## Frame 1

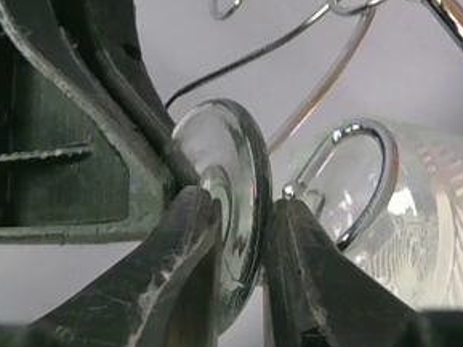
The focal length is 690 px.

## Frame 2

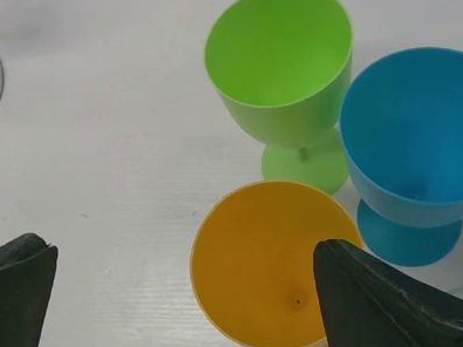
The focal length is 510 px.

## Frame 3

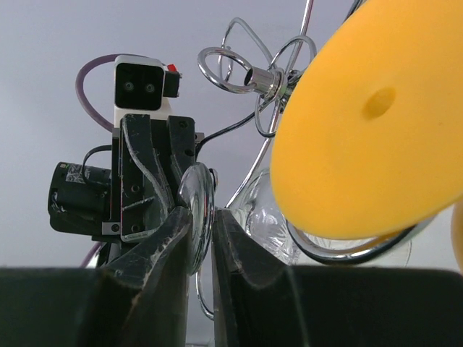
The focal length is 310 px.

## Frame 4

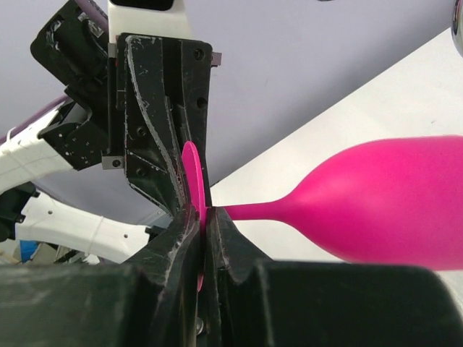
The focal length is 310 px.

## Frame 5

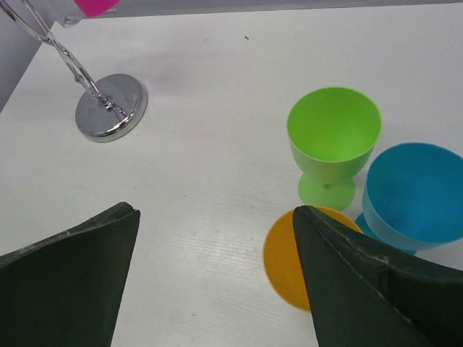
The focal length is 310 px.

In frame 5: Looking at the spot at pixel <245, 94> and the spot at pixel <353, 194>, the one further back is the spot at pixel <245, 94>.
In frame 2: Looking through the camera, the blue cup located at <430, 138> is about 32.2cm away.
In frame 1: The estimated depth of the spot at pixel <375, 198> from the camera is 15.5cm.
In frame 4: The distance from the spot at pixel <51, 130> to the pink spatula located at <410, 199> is 30.8cm.
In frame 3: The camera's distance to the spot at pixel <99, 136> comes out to 58.5cm.
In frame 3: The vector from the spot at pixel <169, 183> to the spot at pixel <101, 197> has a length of 14.0cm.
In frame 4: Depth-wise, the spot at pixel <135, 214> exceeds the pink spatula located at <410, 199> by 68.0cm.
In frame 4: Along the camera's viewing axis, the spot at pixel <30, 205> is 44.5cm out.
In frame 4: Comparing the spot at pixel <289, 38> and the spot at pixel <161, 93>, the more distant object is the spot at pixel <289, 38>.
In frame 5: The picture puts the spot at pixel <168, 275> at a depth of 43.6cm.
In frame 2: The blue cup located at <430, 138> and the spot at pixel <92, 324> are 30.1cm apart.
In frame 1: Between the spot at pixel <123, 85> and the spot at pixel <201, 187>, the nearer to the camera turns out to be the spot at pixel <201, 187>.
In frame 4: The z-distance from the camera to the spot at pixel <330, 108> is 70.8cm.
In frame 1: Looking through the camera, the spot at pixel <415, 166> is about 15.9cm away.
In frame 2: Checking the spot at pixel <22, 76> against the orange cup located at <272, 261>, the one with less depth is the orange cup located at <272, 261>.
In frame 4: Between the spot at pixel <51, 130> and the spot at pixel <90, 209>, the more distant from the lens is the spot at pixel <90, 209>.
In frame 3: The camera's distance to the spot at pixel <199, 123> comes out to 62.0cm.
